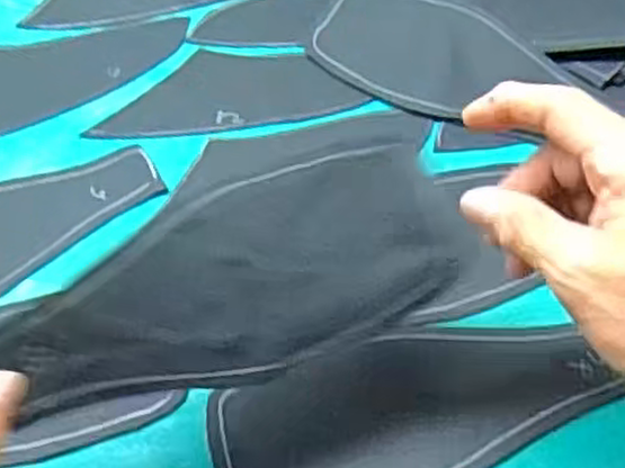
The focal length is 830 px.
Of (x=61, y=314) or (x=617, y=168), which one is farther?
(x=61, y=314)

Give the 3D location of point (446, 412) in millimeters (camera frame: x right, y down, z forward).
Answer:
(62, 82, 385)

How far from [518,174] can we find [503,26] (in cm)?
19.7

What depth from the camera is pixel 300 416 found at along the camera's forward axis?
38.7 cm

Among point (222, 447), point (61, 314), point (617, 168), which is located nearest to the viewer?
point (617, 168)

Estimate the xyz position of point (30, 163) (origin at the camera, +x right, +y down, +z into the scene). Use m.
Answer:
(-0.165, -0.041, 0.480)

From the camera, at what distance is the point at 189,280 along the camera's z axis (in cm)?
33.2

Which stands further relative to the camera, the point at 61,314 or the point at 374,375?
the point at 374,375

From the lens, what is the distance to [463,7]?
19.93 inches

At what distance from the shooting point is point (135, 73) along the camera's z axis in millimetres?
523

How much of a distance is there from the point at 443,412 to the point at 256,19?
288mm

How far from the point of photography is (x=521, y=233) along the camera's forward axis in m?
0.304

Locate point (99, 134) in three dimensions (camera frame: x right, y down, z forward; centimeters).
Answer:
(-12.8, -6.0, 49.1)

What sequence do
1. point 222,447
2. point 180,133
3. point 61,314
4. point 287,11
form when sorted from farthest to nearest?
point 287,11, point 180,133, point 222,447, point 61,314

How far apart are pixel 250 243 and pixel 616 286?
0.142 m

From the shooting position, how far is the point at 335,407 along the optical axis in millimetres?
389

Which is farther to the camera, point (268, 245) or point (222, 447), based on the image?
point (222, 447)

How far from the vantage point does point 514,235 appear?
0.308 meters

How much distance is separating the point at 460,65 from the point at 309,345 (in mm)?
225

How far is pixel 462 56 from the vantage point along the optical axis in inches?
19.36

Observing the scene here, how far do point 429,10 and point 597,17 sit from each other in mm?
101

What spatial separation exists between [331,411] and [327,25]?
0.829 ft

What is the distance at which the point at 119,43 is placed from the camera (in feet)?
1.750
